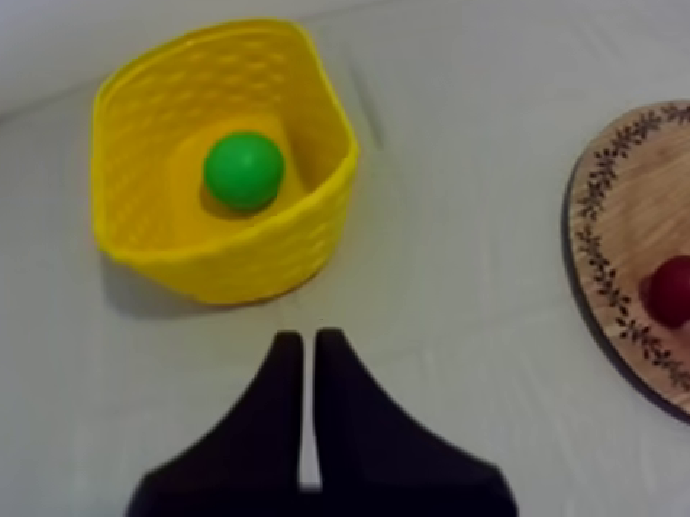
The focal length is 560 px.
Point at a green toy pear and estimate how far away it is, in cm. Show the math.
Pixel: (244, 171)
Endpoints: (244, 132), (244, 213)
Span in the image = 213 - 132 = 81 px
Physical span ~ 6.8 cm
Depth = focal length * physical span / span in the image = 560 * 6.8 / 81 = 47.0 cm
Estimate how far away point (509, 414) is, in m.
0.368
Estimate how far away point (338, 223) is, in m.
0.412
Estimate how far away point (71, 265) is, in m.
0.510
